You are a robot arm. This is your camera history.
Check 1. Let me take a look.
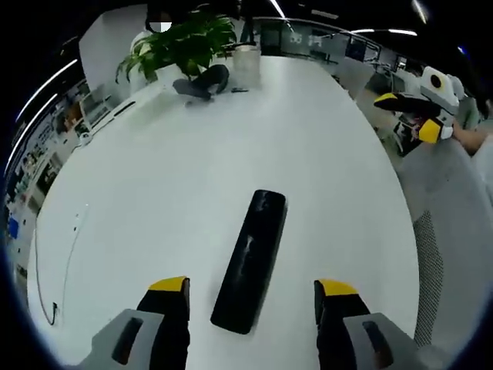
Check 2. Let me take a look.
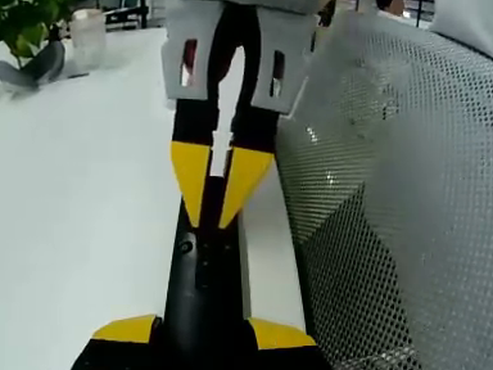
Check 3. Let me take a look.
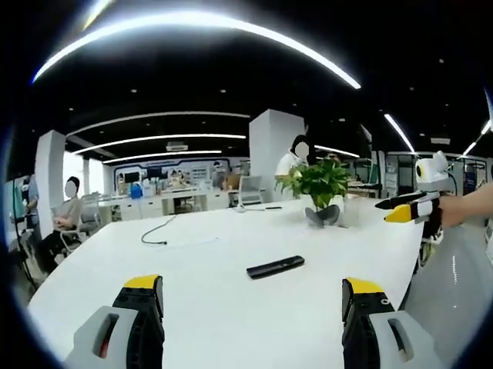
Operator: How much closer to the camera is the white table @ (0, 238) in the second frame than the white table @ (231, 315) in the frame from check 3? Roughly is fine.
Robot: 89 mm
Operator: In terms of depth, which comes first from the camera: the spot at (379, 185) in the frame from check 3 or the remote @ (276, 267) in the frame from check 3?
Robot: The remote @ (276, 267) in the frame from check 3
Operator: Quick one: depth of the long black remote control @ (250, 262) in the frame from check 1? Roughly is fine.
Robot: 143 mm
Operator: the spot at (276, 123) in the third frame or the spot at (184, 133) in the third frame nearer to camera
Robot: The spot at (276, 123) in the third frame
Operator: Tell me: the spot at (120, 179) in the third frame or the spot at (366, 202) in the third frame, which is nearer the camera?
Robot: The spot at (366, 202) in the third frame
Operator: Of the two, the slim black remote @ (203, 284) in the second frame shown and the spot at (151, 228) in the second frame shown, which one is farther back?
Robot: The spot at (151, 228) in the second frame shown
